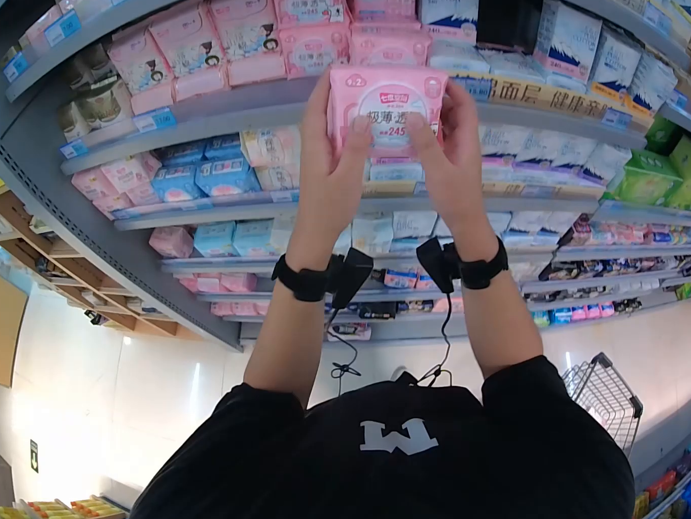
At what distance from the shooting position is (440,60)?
354 millimetres

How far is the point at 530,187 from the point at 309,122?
0.497 metres

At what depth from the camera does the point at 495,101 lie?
373 mm

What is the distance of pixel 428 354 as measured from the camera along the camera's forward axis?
1390 millimetres

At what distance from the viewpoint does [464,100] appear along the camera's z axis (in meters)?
0.248

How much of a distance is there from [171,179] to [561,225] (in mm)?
915

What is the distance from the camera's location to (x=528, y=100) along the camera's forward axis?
1.185 feet

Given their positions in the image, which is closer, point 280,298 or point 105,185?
point 280,298

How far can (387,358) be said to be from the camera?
1418 millimetres

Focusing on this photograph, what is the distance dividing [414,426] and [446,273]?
0.182m

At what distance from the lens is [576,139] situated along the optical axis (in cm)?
43.4

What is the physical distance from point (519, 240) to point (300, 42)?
2.236 ft

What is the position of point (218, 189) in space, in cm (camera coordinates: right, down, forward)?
(-23.6, -13.0, 53.4)

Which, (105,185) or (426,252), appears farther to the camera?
(105,185)

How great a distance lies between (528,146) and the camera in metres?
0.472

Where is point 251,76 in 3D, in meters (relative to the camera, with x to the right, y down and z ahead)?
(-0.148, -0.291, 0.416)

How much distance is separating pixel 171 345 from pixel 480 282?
2908 mm

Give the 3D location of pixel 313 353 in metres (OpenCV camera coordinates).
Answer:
(-0.038, 0.113, 0.363)

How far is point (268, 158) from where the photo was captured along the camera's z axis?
49.1cm

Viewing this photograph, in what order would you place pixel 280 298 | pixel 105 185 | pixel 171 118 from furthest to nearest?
pixel 105 185 > pixel 171 118 > pixel 280 298

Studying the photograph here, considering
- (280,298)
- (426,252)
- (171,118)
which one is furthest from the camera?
(171,118)

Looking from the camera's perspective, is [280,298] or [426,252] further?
[426,252]

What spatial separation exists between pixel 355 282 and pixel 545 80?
0.414 metres
